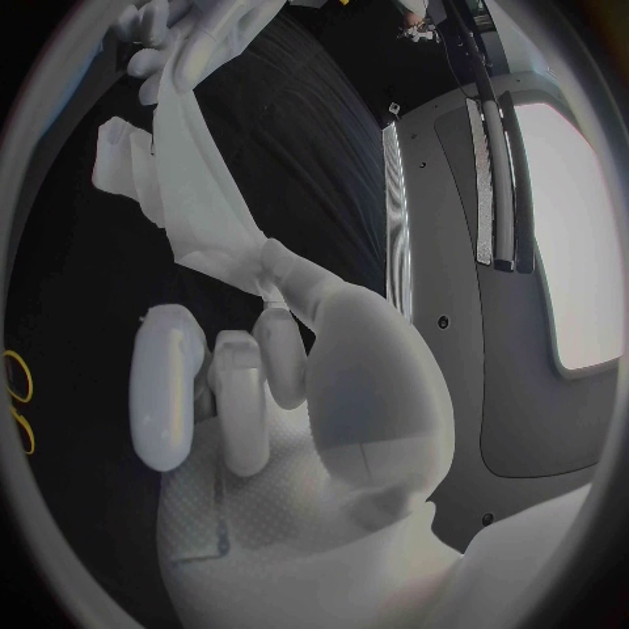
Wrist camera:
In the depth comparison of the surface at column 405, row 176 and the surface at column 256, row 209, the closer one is the surface at column 256, row 209.
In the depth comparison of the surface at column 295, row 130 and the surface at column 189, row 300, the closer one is the surface at column 189, row 300.
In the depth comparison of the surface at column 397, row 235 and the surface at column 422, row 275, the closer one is the surface at column 422, row 275.
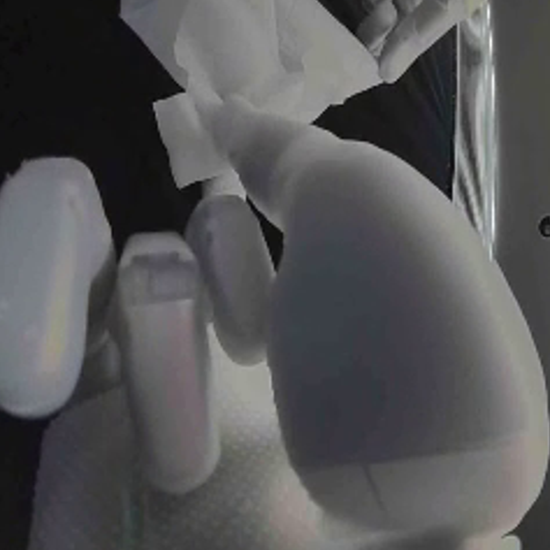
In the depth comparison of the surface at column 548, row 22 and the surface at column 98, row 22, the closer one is the surface at column 98, row 22.
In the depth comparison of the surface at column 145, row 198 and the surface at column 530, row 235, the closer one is the surface at column 145, row 198.
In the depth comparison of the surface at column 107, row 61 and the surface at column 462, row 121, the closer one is the surface at column 107, row 61.
